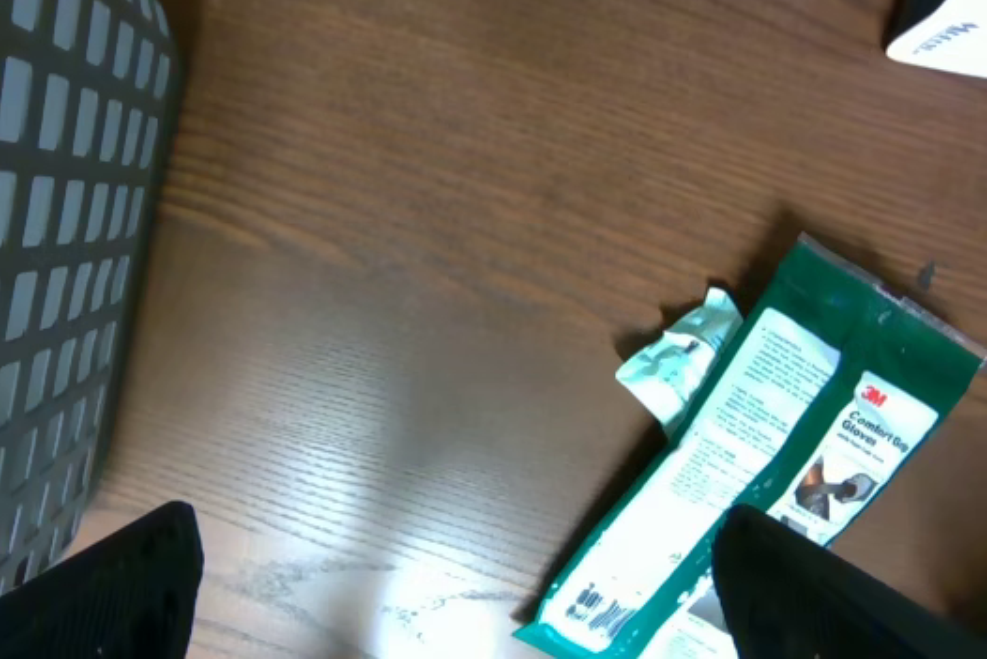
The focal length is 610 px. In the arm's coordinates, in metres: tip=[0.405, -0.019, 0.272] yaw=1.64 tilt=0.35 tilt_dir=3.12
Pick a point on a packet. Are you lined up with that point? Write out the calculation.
Packet: pixel (663, 374)
Spot straight below the gripper: (433, 326)
Offset right in the image ≈ 0.136 m
Offset up in the image ≈ -0.024 m
Image right, in the arm's axes = (cos(yaw), sin(yaw)) = (cos(1.64), sin(1.64)) = (-0.069, 0.998)
Image up, in the arm's axes = (-sin(yaw), cos(yaw)) = (-0.998, -0.069)
Move = offset right * image right + offset up * image up = 0.136 * (-0.069, 0.998) + (-0.024) * (-0.998, -0.069) = (0.015, 0.137) m
New position = tip + move = (0.405, -0.019) + (0.015, 0.137) = (0.420, 0.118) m
Length of the move = sqrt(0.015^2 + 0.137^2) = 0.138 m
Lined up (within 0.02 m)? 0.138 >= 0.02, so no
